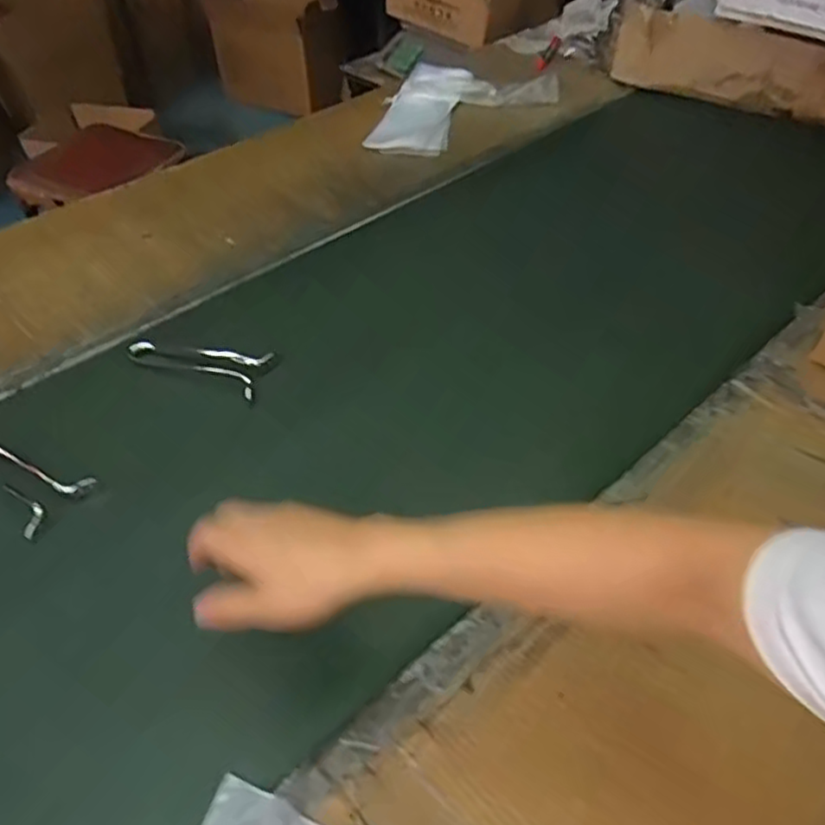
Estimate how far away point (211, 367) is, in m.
0.726
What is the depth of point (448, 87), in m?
1.122
